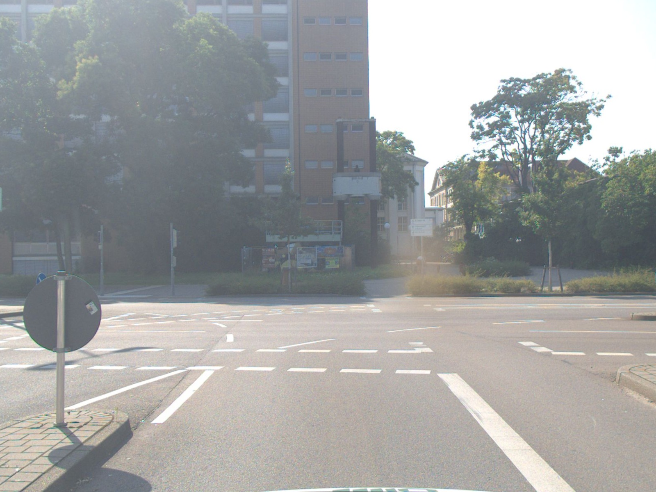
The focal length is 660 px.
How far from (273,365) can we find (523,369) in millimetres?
3289

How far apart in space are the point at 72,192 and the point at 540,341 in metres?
33.7

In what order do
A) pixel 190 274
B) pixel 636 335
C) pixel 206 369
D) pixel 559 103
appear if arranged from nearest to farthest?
pixel 206 369, pixel 636 335, pixel 190 274, pixel 559 103

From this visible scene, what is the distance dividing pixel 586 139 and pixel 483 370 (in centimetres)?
5550

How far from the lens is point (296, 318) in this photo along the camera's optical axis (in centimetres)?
1777

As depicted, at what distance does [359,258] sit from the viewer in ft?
170

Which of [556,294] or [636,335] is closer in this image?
[636,335]

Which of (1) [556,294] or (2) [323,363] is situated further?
(1) [556,294]

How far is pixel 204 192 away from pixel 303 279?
29.6ft

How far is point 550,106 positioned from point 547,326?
5041 centimetres

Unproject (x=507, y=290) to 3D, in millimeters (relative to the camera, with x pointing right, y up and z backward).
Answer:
(7997, -1898, -29272)

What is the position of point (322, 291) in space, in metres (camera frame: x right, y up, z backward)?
(-0.23, -2.06, -31.43)

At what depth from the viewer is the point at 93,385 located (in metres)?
7.83

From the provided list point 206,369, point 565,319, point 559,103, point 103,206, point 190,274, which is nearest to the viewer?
point 206,369

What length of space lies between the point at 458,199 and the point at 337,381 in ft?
206

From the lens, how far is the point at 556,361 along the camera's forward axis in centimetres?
884

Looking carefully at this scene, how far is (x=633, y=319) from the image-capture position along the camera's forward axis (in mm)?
15389

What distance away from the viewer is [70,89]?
4015 cm

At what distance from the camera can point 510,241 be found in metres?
60.7

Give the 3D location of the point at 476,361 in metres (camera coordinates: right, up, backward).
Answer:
(2.02, -1.50, -8.95)

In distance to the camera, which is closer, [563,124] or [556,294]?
[556,294]

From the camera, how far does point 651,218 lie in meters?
36.0

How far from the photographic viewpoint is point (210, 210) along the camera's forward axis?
45028 mm
